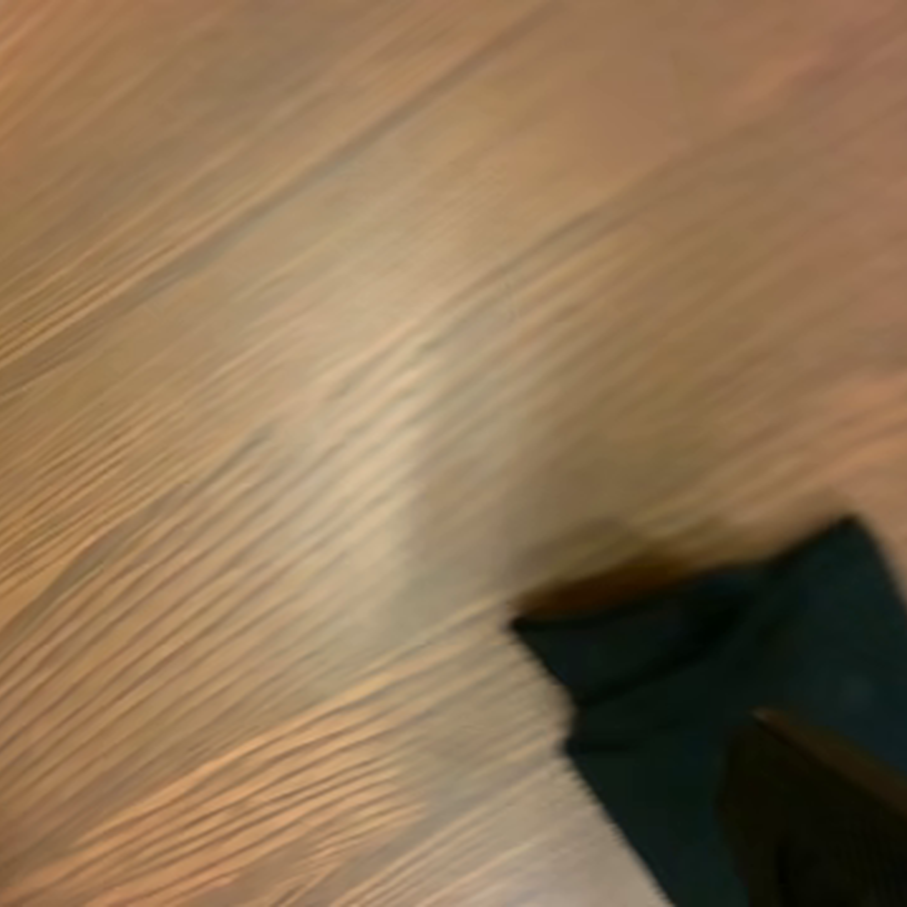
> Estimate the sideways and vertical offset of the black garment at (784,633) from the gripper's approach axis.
17.4 cm right, 12.6 cm down.
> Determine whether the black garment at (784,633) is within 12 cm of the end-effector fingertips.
No.
